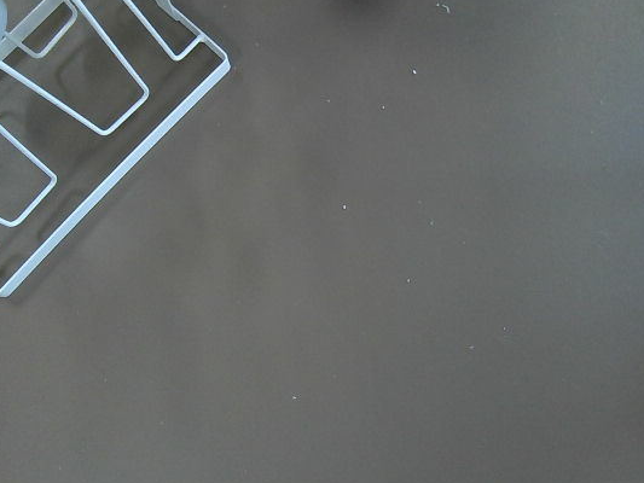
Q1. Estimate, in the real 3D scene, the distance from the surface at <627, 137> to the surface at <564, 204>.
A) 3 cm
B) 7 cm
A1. B

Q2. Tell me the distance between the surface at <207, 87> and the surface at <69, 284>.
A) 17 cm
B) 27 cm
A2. A

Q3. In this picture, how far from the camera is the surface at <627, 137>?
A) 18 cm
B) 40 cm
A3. B

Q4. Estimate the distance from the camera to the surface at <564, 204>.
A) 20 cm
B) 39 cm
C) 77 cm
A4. B

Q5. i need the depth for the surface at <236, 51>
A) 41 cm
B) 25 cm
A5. A

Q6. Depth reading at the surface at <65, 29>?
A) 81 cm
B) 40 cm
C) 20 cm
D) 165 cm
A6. B

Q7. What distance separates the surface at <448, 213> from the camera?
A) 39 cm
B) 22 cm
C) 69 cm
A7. A

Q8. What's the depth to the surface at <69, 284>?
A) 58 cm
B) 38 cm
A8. B

